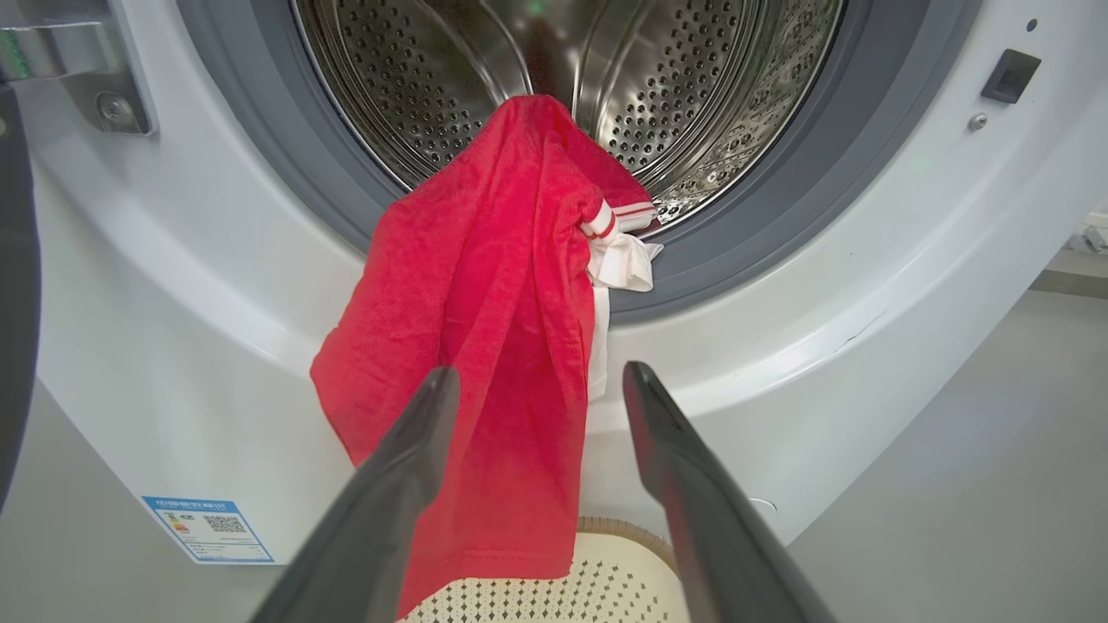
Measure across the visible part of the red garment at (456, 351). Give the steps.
Physical size ≈ 11.4 cm
Opposite edges: (338, 326), (586, 380)
Size in the image = √((586 − 338)² + (380 − 326)²) = 254 px
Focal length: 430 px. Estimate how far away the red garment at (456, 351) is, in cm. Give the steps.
Depth = focal length × physical size ÷ size in the image = 430 × 11.4 ÷ 254 = 19.3 cm
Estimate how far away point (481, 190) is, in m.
0.218
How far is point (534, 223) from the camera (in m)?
0.212
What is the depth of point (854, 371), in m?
0.278
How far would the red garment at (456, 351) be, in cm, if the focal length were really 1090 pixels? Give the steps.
Depth = focal length × physical size ÷ size in the image = 1090 × 11.4 ÷ 254 = 48.9 cm
